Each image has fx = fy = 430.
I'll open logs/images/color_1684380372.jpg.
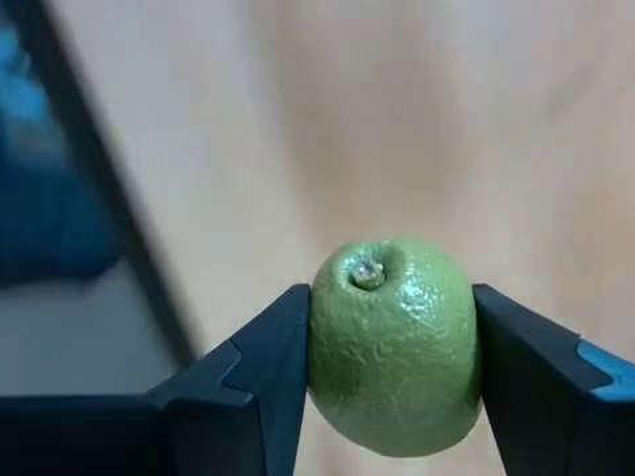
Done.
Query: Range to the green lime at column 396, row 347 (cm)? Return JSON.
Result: {"result_cm": 8.2}
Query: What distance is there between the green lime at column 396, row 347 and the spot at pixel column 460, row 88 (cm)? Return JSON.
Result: {"result_cm": 11.4}
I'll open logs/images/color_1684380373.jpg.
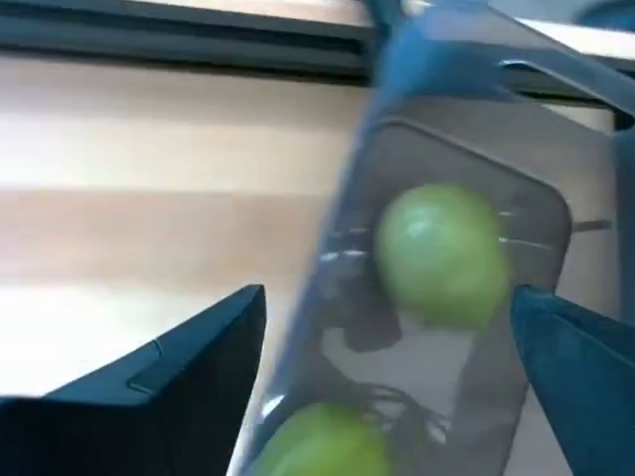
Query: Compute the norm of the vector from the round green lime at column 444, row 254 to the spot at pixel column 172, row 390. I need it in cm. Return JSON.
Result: {"result_cm": 12.6}
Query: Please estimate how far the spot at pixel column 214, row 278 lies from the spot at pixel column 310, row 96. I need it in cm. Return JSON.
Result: {"result_cm": 9.5}
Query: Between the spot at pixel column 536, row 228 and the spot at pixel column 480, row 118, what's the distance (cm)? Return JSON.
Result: {"result_cm": 6.4}
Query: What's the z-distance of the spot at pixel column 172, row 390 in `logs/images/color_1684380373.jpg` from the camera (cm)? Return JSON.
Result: {"result_cm": 6.4}
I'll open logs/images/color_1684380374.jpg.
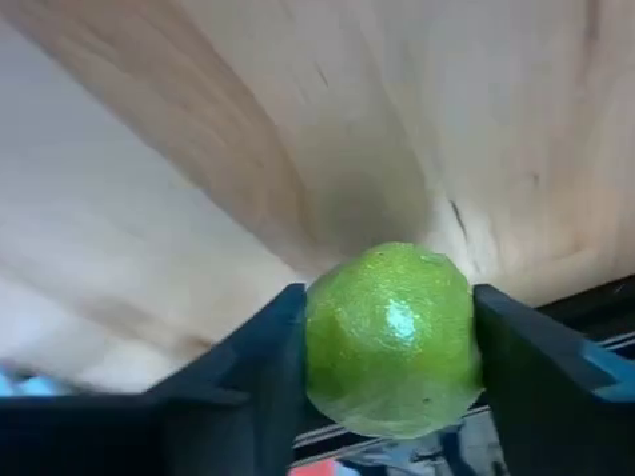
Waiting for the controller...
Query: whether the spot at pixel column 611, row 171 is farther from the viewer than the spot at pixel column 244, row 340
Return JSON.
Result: {"result": true}
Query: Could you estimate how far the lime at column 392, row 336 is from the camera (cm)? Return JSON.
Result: {"result_cm": 8.8}
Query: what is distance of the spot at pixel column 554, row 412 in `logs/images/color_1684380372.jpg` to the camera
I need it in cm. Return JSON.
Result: {"result_cm": 6.6}
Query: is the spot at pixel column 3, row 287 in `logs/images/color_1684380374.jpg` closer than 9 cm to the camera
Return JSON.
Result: {"result": false}
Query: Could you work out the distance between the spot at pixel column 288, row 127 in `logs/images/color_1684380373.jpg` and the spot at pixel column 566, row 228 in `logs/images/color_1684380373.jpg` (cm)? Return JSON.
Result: {"result_cm": 15.0}
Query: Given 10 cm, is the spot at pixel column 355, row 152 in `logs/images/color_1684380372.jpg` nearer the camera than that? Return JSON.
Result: {"result": false}
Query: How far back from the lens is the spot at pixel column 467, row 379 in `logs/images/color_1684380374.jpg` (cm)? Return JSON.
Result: {"result_cm": 9.2}
